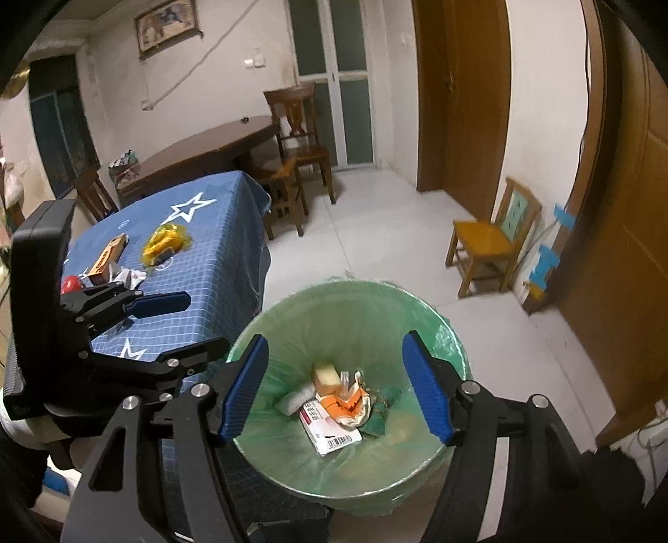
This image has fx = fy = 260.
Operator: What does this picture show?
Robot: A black gripper with blue pads is held over a lined bin containing some rubbish, in a room with wooden chairs, tables and a pale tiled floor.
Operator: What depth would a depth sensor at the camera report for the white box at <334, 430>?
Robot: Approximately 26cm.
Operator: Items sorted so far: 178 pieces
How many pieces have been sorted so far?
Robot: 178 pieces
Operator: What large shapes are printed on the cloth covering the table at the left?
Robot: It is printed with white star shapes.
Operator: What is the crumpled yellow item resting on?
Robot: The cloth-covered table
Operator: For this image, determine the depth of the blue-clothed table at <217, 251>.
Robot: Approximately 36cm.
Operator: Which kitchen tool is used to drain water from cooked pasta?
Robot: A colander
